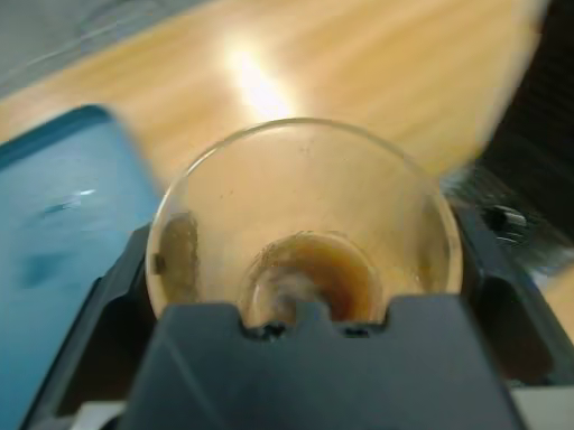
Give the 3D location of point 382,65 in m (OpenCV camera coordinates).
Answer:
(0.086, -0.133, 0.301)

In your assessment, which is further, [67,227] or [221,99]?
[221,99]

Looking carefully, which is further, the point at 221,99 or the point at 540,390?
the point at 221,99

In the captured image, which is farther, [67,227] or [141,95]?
[141,95]

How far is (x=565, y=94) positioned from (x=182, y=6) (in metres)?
1.988

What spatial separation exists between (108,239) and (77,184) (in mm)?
62

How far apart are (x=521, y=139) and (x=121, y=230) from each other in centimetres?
25.9

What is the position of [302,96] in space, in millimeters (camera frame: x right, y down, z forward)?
(13, -102, 294)

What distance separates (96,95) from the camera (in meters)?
0.322

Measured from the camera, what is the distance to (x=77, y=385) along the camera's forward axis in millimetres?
64

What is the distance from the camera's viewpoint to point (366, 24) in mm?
331

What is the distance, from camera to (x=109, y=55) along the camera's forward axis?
1.148 feet

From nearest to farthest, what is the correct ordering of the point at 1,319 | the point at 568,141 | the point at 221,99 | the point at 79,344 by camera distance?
the point at 79,344
the point at 568,141
the point at 1,319
the point at 221,99

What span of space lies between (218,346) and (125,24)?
6.823ft

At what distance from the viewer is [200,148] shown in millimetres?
278

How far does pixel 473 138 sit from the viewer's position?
0.252 m

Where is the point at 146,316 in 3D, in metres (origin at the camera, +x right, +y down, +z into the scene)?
(-0.036, 0.026, 0.086)

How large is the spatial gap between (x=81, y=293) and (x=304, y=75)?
0.248 metres

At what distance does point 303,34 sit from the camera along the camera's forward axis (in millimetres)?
334

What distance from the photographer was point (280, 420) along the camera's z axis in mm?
41

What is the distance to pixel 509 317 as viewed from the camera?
71mm

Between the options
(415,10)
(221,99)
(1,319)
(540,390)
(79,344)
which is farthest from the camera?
(415,10)

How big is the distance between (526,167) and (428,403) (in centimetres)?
18.4
